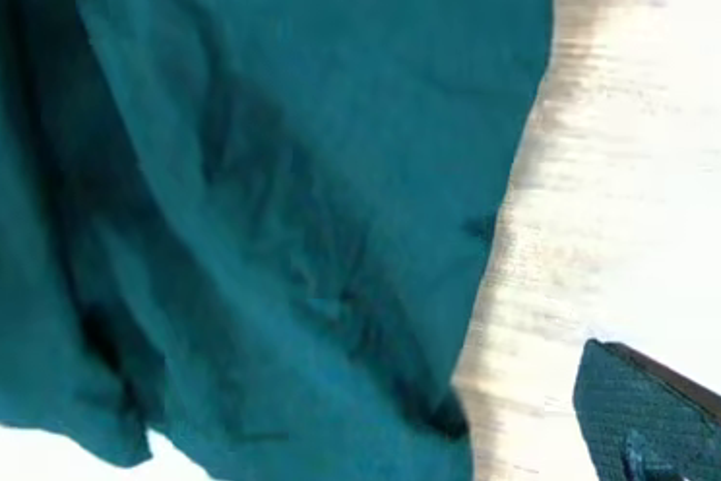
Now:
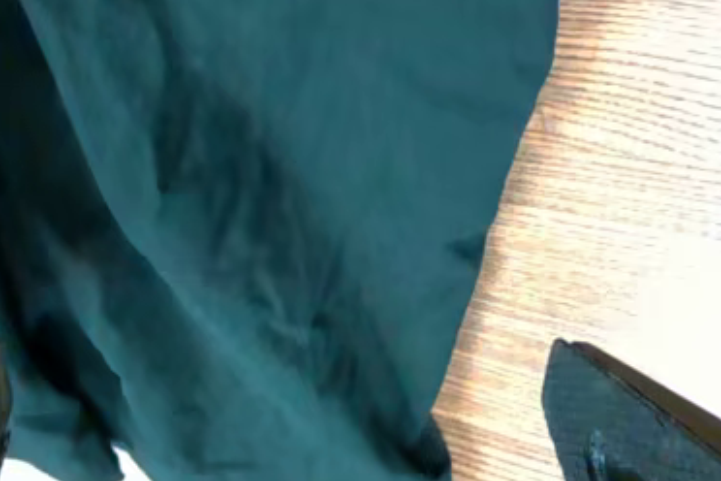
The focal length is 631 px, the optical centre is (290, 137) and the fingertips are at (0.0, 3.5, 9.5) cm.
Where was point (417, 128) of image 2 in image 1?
[432, 122]
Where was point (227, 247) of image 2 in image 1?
[264, 231]
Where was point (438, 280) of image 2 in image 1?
[454, 255]
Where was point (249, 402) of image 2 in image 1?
[283, 374]
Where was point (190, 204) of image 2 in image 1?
[232, 193]
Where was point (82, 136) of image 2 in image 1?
[133, 133]
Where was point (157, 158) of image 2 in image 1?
[203, 152]
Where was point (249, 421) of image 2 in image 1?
[282, 393]
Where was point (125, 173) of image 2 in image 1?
[173, 166]
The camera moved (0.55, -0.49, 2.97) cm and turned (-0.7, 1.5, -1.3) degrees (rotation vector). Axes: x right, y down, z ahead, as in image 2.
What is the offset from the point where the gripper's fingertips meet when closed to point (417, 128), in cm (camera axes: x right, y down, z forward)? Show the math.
Match in image 1: (432, 122)
Lens distortion: small
Corrected for the turn = (432, 122) rotated by (0.7, -1.5, 1.3) degrees = (415, 117)
Shift in y = 117 - 128 = -11 px
Pixels from centre = 117 - 137 = -20 px
Depth = (focal length * move down - pixels from centre * move ahead) / shift = (631 * (-0.49) - (-20) * 2.97) / (-11) = (-309.19 - (-59.4)) / (-11) = -249.79 / (-11) = 22.7 cm
Right of the camera = (x - centre x) * depth / focal length = (417 - 290) * 22.7 / 631 = 4.6 cm
Down from the camera = (y - centre y) * depth / focal length = (128 - 137) * 22.7 / 631 = -0.3 cm
Offset = (right, down, depth) - fingertips = (4.6, -0.3, 22.7) - (0.0, 3.5, 9.5) = (4.6, -3.8, 13.2) cm
Between the fingers? no
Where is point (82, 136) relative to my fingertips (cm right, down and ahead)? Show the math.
Match in image 1: (133, 133)
Lens distortion: small
Corrected for the turn = (133, 133) rotated by (0.7, -1.5, 1.3) degrees = (116, 121)
Shift in x = 116 - 82 = 34 px
Pixels from centre = 116 - 290 = -174 px
Depth = (focal length * move right - pixels from centre * move ahead) / shift = (631 * 0.55 - (-174) * 2.97) / 34 = (347.05 - (-516.78)) / 34 = 863.83 / 34 = 25.4 cm
Right of the camera = (x - centre x) * depth / focal length = (82 - 290) * 25.4 / 631 = -8.4 cm
Down from the camera = (y - centre y) * depth / focal length = (136 - 137) * 25.4 / 631 = 0.0 cm
Offset = (right, down, depth) - fingertips = (-8.4, 0.0, 25.4) - (0.0, 3.5, 9.5) = (-8.4, -3.5, 15.9) cm
Between the fingers? no
